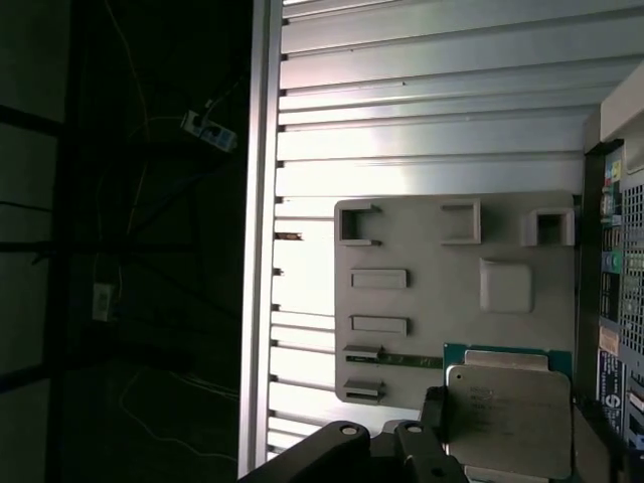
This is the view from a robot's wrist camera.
Find the fixture plate. Give the pixel, then the depth in cm.
column 424, row 292, 32 centimetres

In this picture, how far from the camera is pixel column 389, row 455?
12 centimetres from the camera.

Checking: how far is pixel column 581, row 124 from my camera right now?
The depth is 29 centimetres.

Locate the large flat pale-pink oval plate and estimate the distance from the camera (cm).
I can't spot any large flat pale-pink oval plate.

At which pixel can you see the cpu, and how far away, in cm?
column 509, row 407, 15 centimetres

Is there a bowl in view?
no

